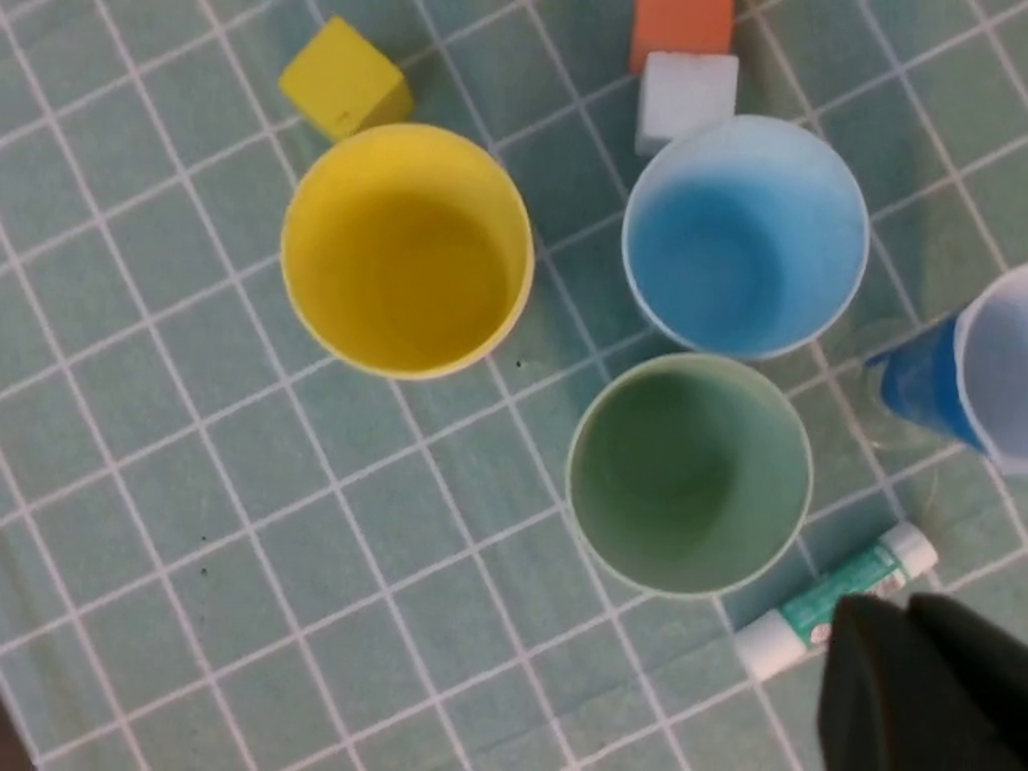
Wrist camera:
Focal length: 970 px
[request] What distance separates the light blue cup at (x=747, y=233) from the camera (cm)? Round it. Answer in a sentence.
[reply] Measured from the camera, the light blue cup at (x=747, y=233) is 37 centimetres away.
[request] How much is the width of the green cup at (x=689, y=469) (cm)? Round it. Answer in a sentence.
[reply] Side to side, the width of the green cup at (x=689, y=469) is about 8 centimetres.
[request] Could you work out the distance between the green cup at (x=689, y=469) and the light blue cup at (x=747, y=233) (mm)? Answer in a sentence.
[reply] distance from the green cup at (x=689, y=469) to the light blue cup at (x=747, y=233) is roughly 93 millimetres
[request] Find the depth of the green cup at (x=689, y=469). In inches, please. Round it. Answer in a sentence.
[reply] In this image, the depth of the green cup at (x=689, y=469) is roughly 15 inches.
